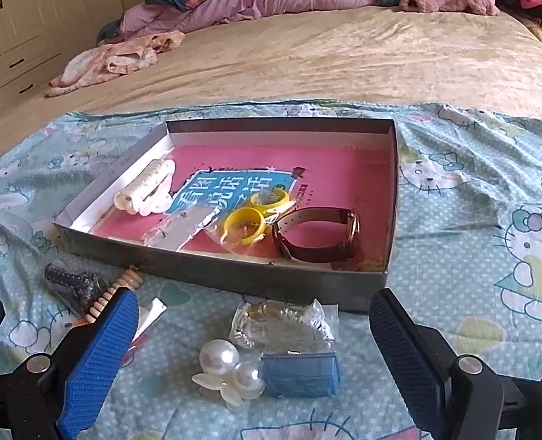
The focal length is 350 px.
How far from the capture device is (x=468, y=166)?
1.060ft

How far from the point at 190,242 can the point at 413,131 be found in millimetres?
288

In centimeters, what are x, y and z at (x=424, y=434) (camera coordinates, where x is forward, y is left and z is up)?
(15.4, -8.8, -12.1)

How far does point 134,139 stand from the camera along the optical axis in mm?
501

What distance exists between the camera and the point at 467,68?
572 mm

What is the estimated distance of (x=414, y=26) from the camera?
0.88m

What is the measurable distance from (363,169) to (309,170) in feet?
0.19

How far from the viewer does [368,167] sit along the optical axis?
350 mm

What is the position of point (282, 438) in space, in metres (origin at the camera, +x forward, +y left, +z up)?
(0.175, -0.008, -0.128)

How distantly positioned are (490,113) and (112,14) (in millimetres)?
3018

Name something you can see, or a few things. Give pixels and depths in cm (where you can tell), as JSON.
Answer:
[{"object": "pearl clip", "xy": [228, 368], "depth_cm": 19.1}, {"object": "small blue packet", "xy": [300, 374], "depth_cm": 17.9}, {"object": "crinkled clear bag", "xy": [284, 323]}]

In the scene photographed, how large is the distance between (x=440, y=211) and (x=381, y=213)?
0.06m

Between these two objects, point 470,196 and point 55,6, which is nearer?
point 470,196

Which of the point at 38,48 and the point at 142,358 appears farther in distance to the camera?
the point at 38,48

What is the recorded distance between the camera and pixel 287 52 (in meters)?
0.76

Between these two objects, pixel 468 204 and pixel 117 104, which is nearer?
pixel 468 204

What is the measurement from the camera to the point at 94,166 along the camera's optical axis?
437 mm

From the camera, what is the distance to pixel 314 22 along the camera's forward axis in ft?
3.51
